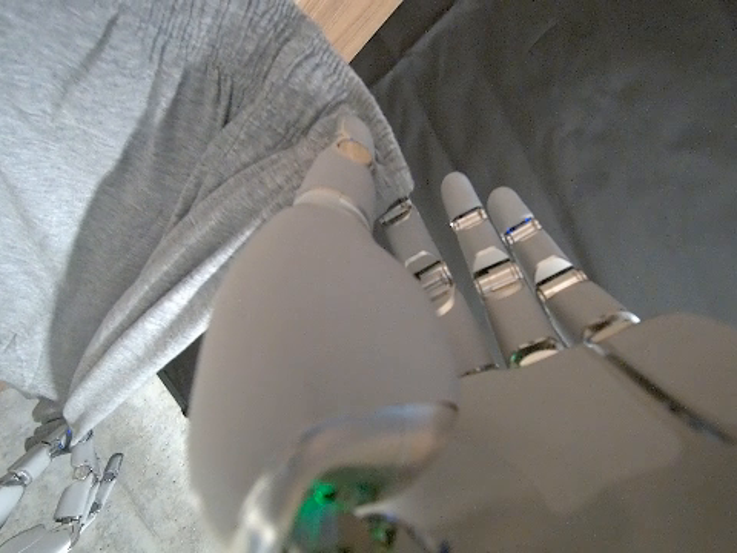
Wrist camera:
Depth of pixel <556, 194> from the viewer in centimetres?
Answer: Its depth is about 43.1 centimetres.
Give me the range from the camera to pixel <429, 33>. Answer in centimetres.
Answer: Somewhere near 45.1 centimetres.
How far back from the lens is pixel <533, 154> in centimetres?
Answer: Around 43.2 centimetres.
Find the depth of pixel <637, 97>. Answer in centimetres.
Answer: Roughly 37.9 centimetres from the viewpoint.
